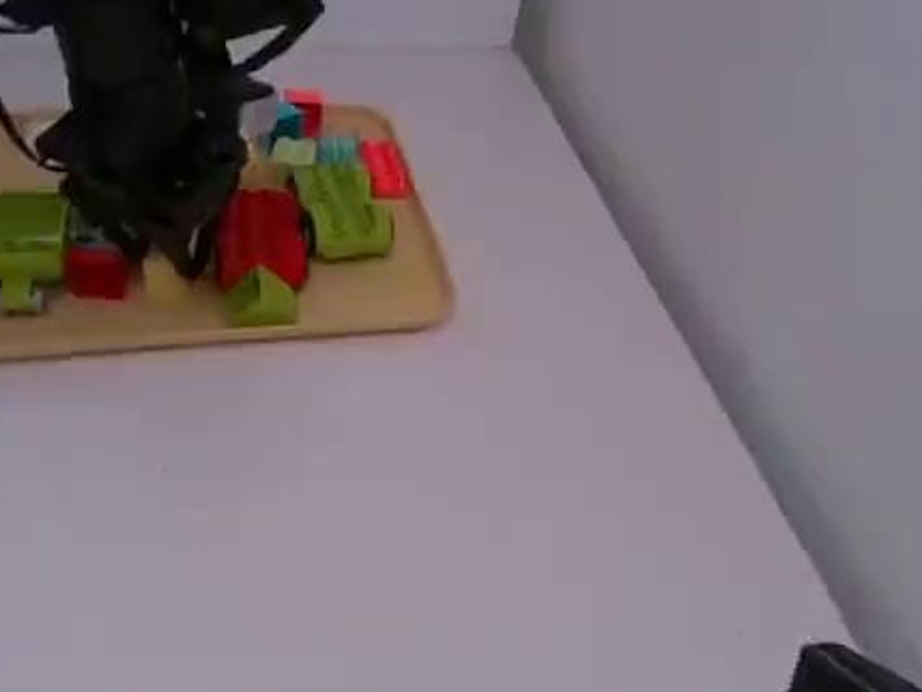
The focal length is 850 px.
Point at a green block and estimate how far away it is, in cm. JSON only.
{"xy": [263, 301], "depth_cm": 53.1}
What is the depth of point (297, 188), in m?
0.612
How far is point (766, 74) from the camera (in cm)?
51.2
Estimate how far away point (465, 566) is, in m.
0.446
